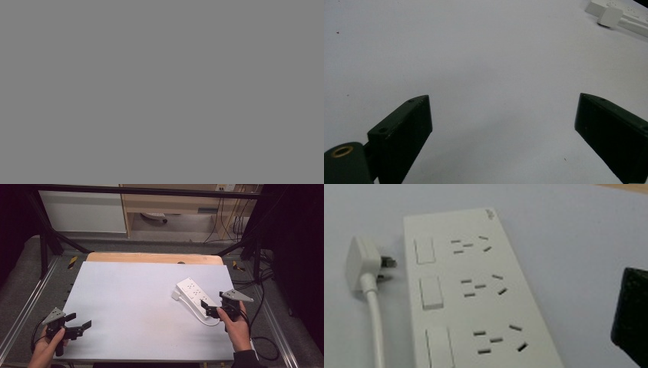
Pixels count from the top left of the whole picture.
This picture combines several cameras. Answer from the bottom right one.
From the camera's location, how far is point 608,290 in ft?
0.91

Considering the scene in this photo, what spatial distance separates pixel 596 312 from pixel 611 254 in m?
0.07

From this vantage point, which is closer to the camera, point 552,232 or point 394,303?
point 394,303

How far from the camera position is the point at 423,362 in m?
0.19

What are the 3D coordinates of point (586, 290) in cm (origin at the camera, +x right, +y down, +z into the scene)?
(7.7, 1.1, 27.4)

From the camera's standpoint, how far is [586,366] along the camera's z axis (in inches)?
9.07

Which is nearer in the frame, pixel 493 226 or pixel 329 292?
pixel 329 292

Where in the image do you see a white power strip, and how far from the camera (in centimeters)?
(481, 325), 21.3 centimeters

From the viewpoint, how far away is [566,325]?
0.821 feet

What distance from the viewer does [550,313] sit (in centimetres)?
25.7

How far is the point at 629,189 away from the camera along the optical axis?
0.42 meters

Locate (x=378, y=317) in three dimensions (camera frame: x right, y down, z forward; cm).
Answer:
(-7.3, 2.9, 21.4)

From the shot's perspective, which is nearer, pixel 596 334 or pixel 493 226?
pixel 596 334

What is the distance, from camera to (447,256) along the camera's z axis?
0.25 m

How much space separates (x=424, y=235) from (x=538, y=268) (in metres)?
0.10

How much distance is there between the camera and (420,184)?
0.36 m

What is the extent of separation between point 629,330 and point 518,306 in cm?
13.4

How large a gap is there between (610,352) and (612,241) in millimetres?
117
